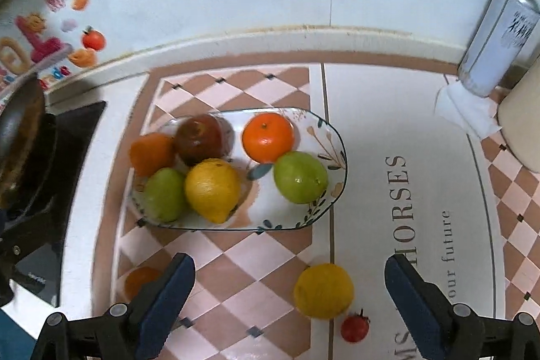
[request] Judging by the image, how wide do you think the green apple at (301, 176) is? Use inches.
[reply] I'd put it at 2in.
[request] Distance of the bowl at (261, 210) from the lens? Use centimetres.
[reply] I'd estimate 29cm.
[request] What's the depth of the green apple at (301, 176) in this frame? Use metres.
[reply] That's 0.25m.
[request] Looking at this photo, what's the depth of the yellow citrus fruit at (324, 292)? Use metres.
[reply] About 0.22m from the camera.
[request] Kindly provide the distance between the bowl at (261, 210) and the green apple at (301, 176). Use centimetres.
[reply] 7cm
